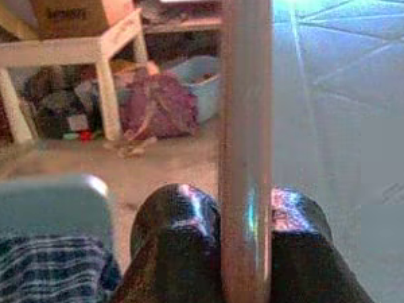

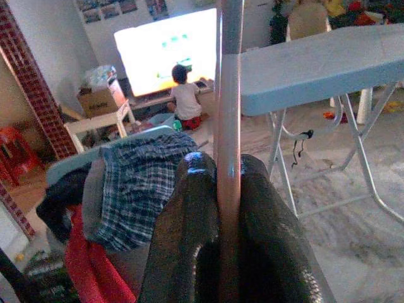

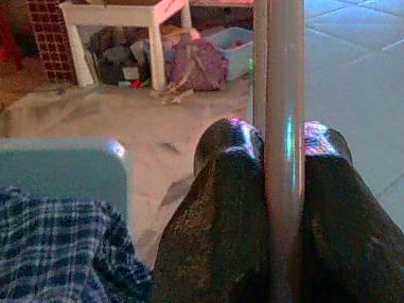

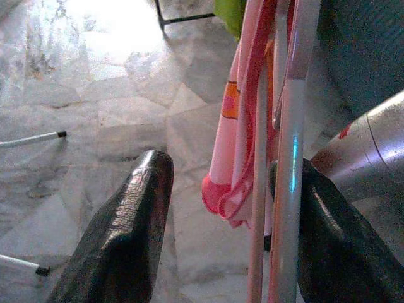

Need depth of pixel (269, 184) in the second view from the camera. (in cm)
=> 7.5 cm.
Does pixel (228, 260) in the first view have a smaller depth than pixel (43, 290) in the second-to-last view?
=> Yes.
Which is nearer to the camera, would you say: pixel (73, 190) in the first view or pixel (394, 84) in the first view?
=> Pixel (394, 84) in the first view.
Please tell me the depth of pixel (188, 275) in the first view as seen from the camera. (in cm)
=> 6.5 cm.
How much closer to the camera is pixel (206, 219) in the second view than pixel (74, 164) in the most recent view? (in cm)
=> 84.3 cm.
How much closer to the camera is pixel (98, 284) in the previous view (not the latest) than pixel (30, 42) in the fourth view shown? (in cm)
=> 92.6 cm.
